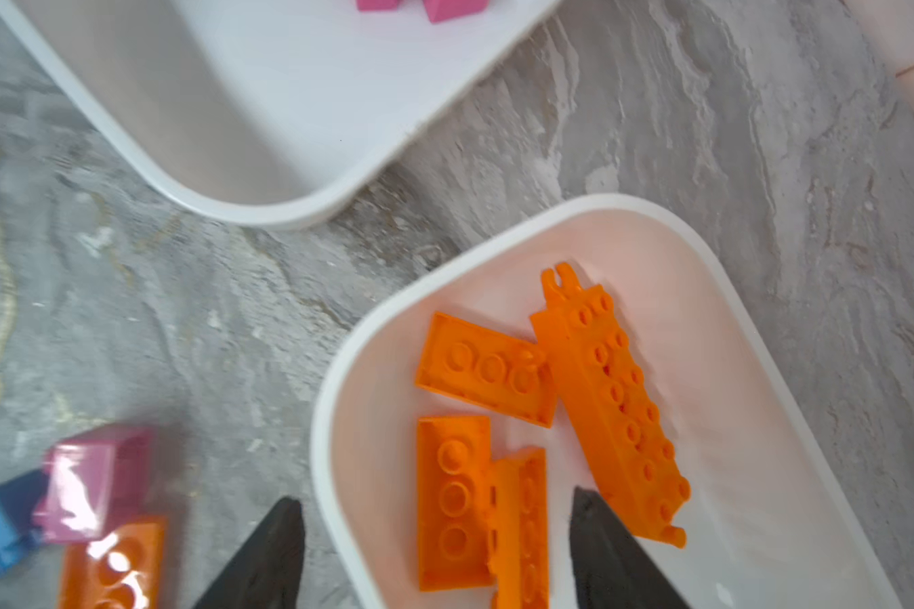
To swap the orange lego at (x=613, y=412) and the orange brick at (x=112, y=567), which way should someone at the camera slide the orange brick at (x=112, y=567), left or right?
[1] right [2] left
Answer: 1
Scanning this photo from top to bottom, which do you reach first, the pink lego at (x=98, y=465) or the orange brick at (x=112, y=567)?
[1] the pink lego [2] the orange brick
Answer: 1
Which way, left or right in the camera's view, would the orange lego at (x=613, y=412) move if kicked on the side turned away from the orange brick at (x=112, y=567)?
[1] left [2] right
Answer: 1
